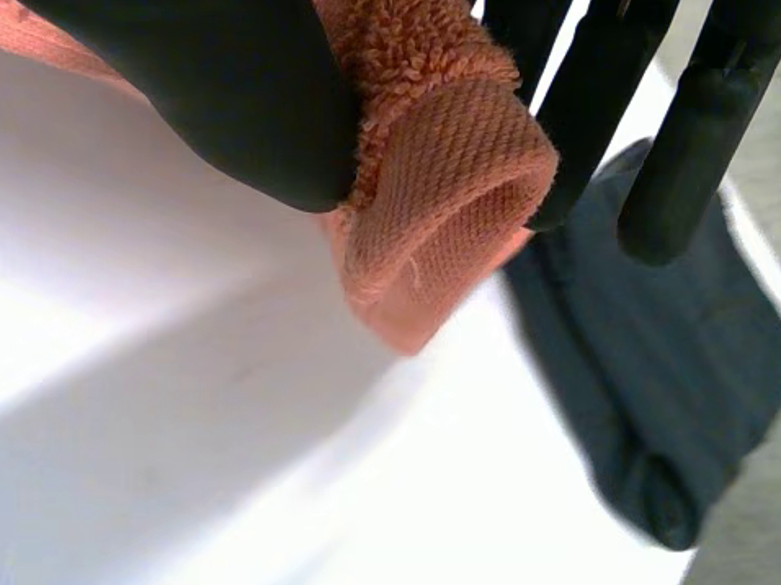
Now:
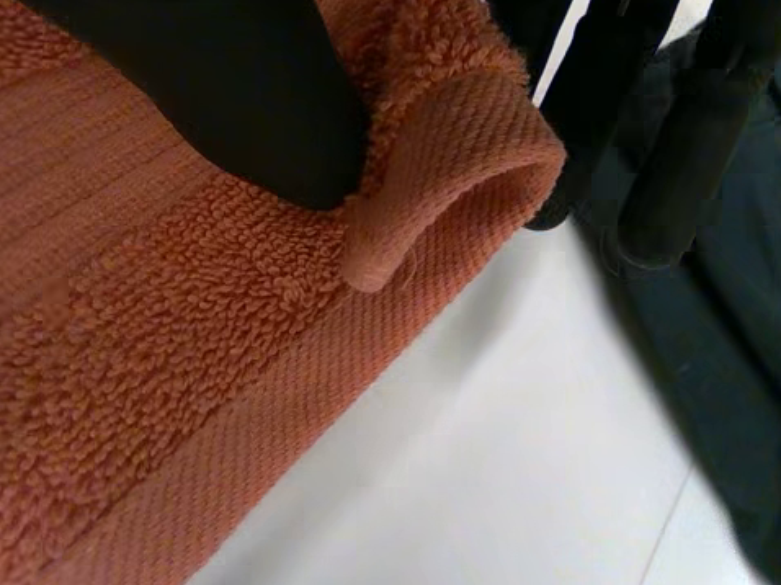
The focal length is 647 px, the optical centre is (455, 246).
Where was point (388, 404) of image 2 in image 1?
[387, 364]
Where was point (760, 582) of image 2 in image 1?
[603, 504]
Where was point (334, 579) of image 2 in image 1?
[356, 437]
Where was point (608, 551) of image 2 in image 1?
[502, 462]
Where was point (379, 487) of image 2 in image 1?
[380, 402]
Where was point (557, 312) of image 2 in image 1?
[487, 331]
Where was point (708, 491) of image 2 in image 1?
[573, 444]
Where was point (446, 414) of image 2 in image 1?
[417, 374]
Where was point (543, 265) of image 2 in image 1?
[481, 304]
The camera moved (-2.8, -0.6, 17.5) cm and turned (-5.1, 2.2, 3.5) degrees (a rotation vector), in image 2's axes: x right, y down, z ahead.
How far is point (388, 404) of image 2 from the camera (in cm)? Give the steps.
Match in image 1: (387, 364)
Lens distortion: small
With the camera's turn undone = (387, 364) rotated by (5.1, -2.2, -3.5) degrees = (368, 310)
Parallax in y = 310 − 404 = -94 px
Pixels from centre = 310 − 246 = 64 px
Depth = (focal length × move down − pixels from centre × move ahead) ÷ parallax = (647 × (-0.6) − 64 × 17.5) ÷ (-94) = (-388.2 − 1120) ÷ (-94) = -1508.2 ÷ (-94) = 16.0 cm
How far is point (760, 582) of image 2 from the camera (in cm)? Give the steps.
Match in image 1: (603, 504)
Lens distortion: small
With the camera's turn undone = (603, 504) rotated by (5.1, -2.2, -3.5) degrees = (586, 429)
Parallax in x = 586 − 760 = -174 px
Pixels from centre = 586 − 455 = 131 px
Depth = (focal length × move right − pixels from centre × move ahead) ÷ parallax = (647 × (-2.8) − 131 × 17.5) ÷ (-174) = (-1811.6 − 2292.5) ÷ (-174) = -4104.1 ÷ (-174) = 23.6 cm
